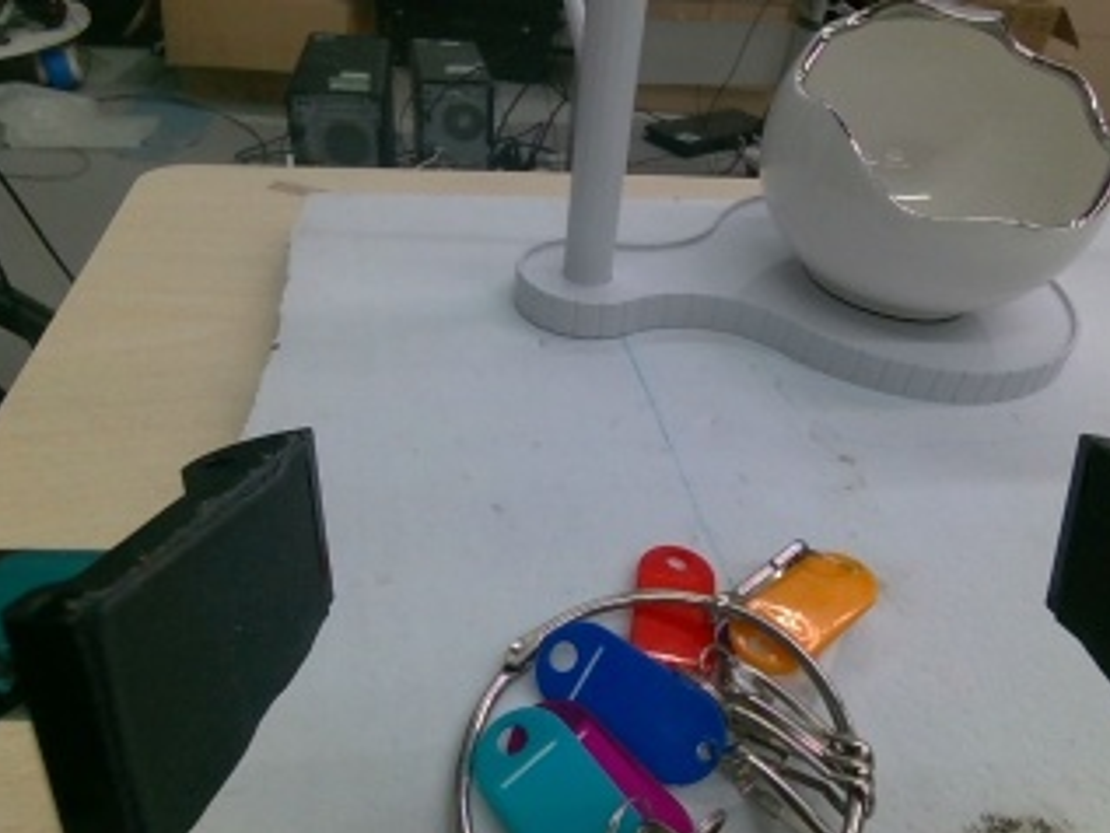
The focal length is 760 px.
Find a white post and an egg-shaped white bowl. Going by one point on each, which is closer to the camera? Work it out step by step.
White post: at (600, 190), depth: about 28.7 cm
Egg-shaped white bowl: at (943, 159), depth: about 35.0 cm
Comparison: 28.7 < 35.0
Closer to the camera: white post
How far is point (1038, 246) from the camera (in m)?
0.27
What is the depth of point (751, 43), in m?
1.95
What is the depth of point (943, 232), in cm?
26.4
